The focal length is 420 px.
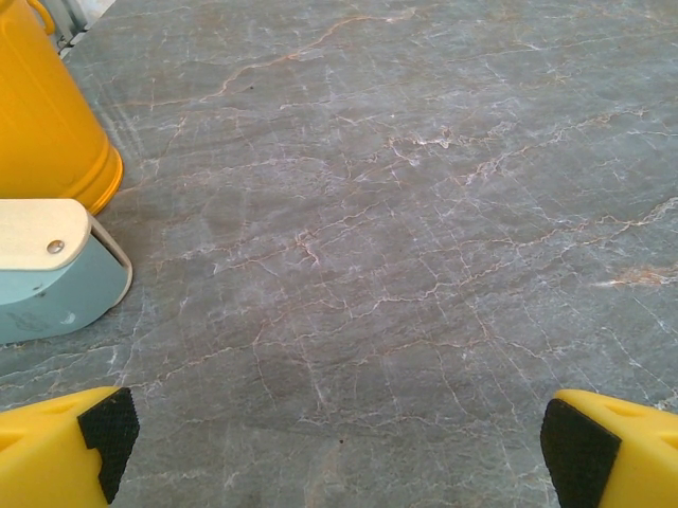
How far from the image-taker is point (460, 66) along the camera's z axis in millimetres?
300

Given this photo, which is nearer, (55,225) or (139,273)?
(55,225)

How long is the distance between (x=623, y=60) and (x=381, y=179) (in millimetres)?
213

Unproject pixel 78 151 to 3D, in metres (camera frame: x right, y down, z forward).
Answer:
(-0.129, -0.052, 0.210)

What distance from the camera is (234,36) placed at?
13.58 inches

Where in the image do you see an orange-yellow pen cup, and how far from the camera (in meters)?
[42,106], 0.186 meters

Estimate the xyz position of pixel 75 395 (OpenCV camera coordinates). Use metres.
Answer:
(-0.056, 0.031, 0.090)

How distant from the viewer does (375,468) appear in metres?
0.146

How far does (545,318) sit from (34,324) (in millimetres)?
212

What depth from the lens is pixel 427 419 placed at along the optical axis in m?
0.155

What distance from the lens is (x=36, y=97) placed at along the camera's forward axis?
182mm

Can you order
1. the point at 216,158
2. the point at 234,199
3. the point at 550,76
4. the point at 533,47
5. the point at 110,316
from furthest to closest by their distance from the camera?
1. the point at 533,47
2. the point at 550,76
3. the point at 216,158
4. the point at 234,199
5. the point at 110,316

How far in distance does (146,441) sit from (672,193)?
0.901 ft

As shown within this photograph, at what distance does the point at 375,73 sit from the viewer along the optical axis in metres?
0.300

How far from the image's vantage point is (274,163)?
245mm

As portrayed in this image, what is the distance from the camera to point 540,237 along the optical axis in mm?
203

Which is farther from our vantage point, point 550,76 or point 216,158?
point 550,76

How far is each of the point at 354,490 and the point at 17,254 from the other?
0.507 ft
